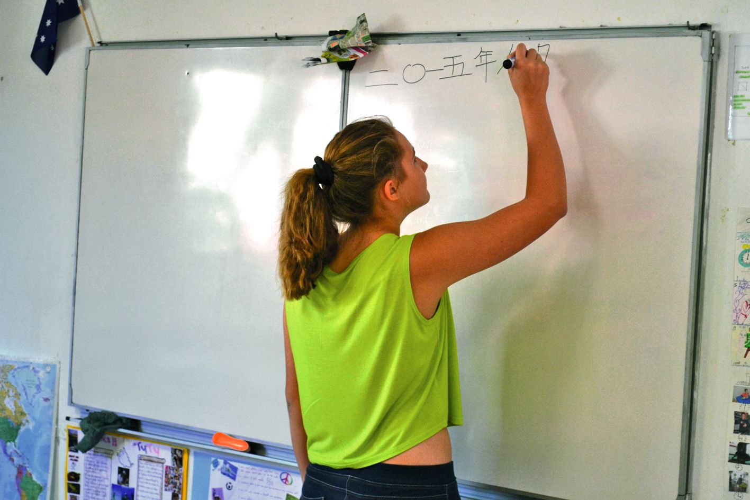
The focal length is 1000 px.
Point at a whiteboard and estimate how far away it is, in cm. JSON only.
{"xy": [190, 229], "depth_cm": 310.3}
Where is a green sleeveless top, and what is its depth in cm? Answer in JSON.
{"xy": [371, 360], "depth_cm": 217.8}
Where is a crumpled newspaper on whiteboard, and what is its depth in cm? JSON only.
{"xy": [345, 46], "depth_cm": 278.3}
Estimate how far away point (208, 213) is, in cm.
307.6
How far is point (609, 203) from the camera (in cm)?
254.7
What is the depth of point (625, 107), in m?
2.533
